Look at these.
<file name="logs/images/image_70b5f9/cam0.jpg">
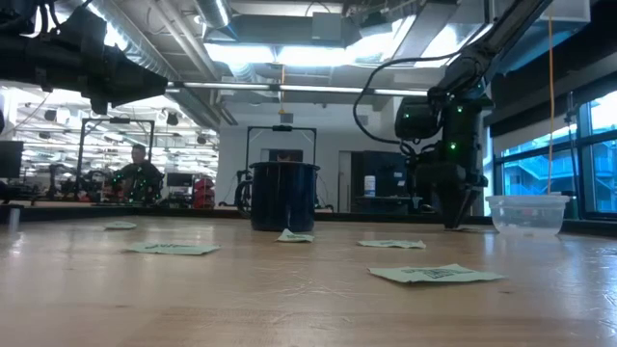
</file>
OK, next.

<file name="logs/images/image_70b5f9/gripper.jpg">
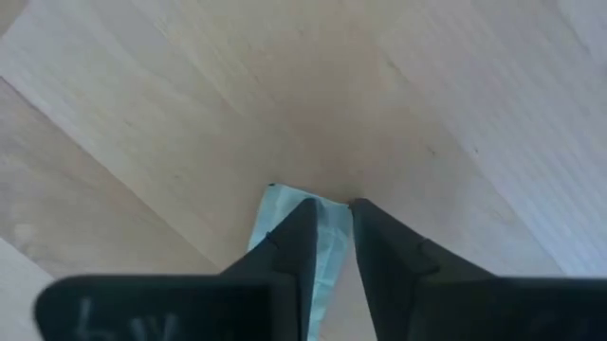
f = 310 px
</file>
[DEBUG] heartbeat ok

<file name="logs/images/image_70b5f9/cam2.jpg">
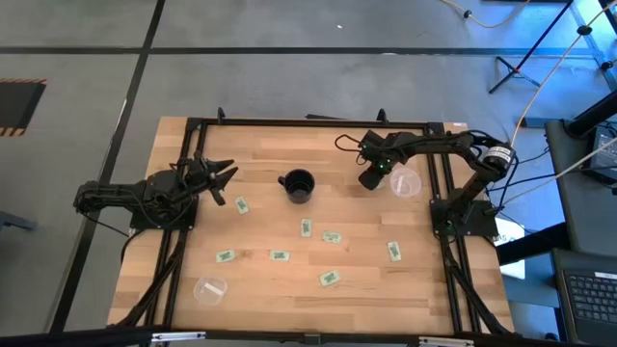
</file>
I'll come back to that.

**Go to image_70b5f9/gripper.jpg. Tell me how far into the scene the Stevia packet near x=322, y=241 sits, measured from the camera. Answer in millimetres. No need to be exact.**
The depth is 100mm.

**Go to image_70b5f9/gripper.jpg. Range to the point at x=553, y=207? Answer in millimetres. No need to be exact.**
102mm or so.

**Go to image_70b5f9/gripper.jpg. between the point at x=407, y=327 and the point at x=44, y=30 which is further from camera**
The point at x=44, y=30 is the more distant one.

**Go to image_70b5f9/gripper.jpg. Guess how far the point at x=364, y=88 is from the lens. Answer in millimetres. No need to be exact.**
The camera is 91mm from the point at x=364, y=88.

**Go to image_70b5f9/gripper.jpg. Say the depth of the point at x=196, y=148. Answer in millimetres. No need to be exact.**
Close to 95mm.

